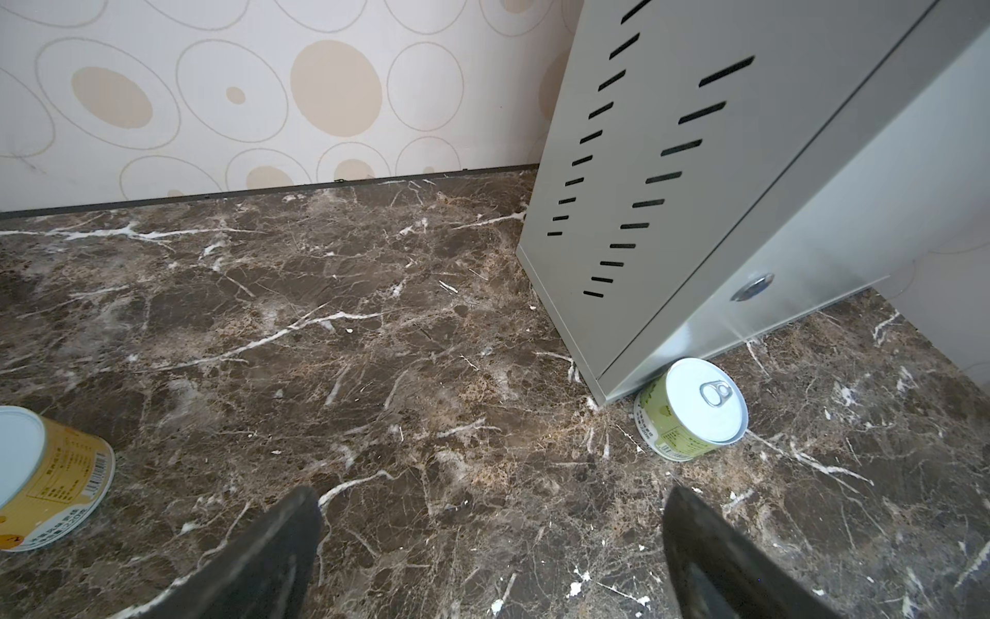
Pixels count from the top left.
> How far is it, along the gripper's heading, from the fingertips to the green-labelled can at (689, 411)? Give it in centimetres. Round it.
It's 17 centimetres.
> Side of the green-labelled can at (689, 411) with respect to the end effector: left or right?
I'm going with right.
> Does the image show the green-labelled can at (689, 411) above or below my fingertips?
The green-labelled can at (689, 411) appears above the fingertips in the image.
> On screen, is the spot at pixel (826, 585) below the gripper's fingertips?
Yes.
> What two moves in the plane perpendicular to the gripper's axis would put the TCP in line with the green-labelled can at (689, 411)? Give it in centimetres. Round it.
Shift 18 centimetres to the right and 12 centimetres down.
